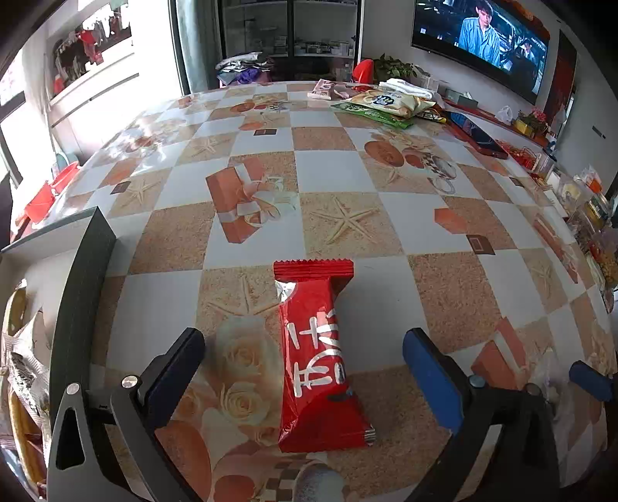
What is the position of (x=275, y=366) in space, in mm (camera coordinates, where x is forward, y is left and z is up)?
(104, 13, -49)

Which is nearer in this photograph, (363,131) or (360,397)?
(360,397)

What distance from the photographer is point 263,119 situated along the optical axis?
0.270 m

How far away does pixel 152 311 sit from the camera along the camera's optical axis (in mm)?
118

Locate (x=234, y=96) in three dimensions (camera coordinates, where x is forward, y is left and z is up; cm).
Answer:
(35.3, 13.0, 31.4)

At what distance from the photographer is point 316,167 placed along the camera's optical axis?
0.646 ft

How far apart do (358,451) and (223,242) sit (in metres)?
0.141

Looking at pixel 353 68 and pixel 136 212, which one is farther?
pixel 353 68

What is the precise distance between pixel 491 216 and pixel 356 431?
0.705 ft

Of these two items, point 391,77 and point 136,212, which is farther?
point 391,77

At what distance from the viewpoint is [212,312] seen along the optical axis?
0.120 m

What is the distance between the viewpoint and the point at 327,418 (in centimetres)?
7.7

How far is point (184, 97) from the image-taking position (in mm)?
391

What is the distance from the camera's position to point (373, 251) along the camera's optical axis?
0.143 metres

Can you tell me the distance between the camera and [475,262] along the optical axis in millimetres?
139

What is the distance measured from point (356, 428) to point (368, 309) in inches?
2.47

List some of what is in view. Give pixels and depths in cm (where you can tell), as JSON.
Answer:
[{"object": "TV", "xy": [482, 34]}, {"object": "red snack bar", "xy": [317, 355], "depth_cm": 8.9}, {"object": "grey-walled box", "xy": [83, 293]}]

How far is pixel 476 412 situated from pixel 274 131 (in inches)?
11.47
